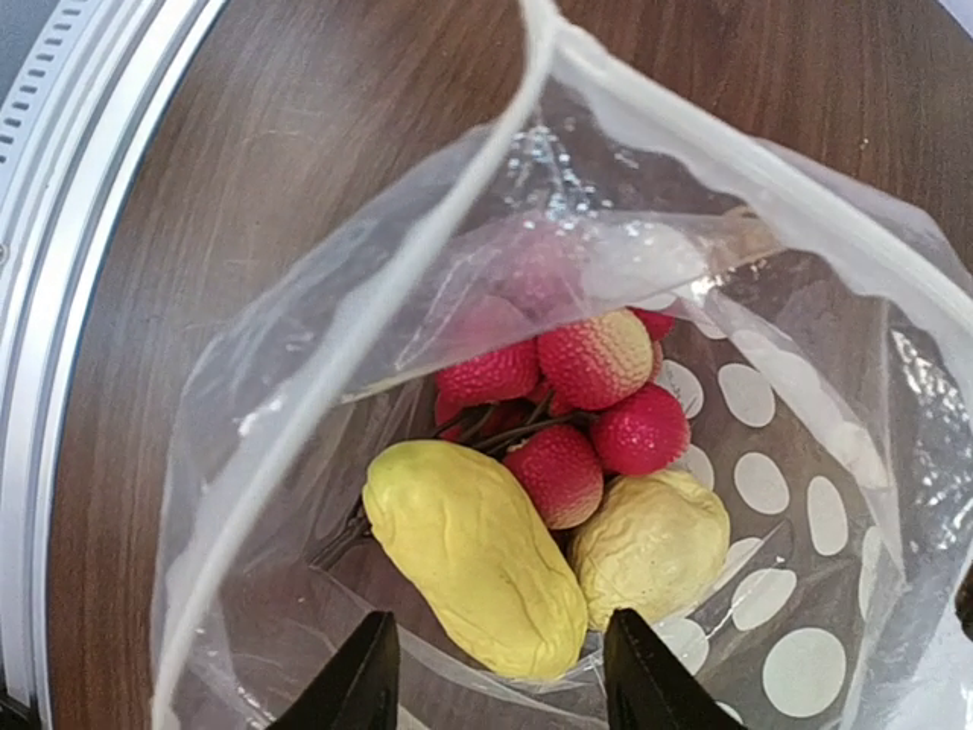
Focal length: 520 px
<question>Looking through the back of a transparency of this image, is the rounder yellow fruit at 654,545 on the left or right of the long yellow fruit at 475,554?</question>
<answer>left</answer>
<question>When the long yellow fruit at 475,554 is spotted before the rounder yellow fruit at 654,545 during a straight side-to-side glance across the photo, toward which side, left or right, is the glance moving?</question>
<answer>right</answer>
